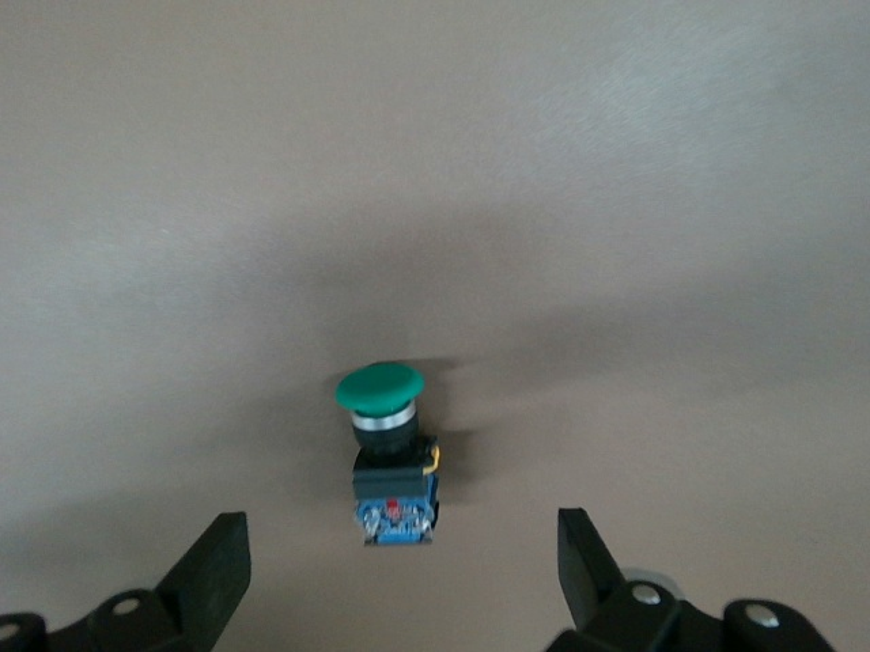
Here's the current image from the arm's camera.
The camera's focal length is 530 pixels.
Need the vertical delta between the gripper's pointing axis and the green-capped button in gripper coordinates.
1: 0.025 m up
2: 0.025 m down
1
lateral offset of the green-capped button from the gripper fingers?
0.015 m to the left.
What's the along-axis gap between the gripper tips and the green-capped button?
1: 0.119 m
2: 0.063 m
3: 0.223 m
2
